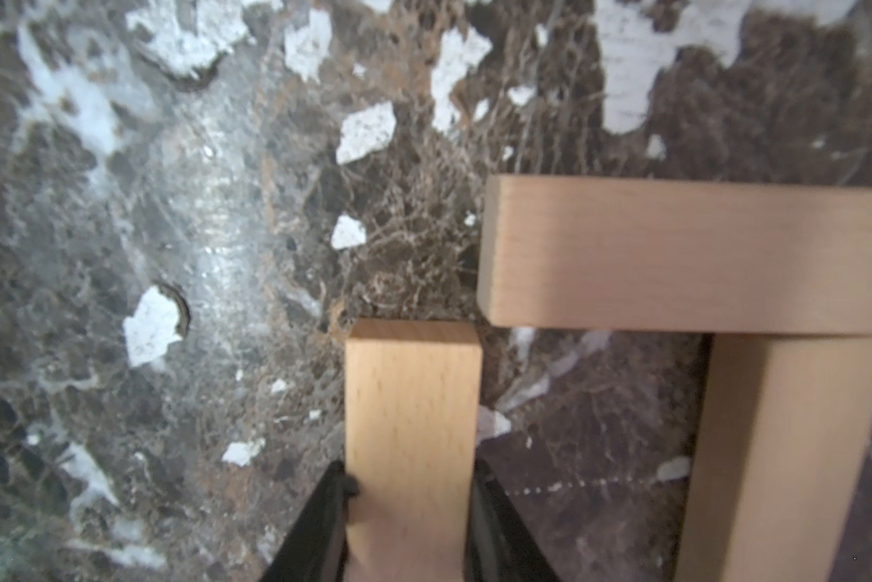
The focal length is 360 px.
my fingertips and the plank at [414, 364], less than 9 cm apart?
Yes.

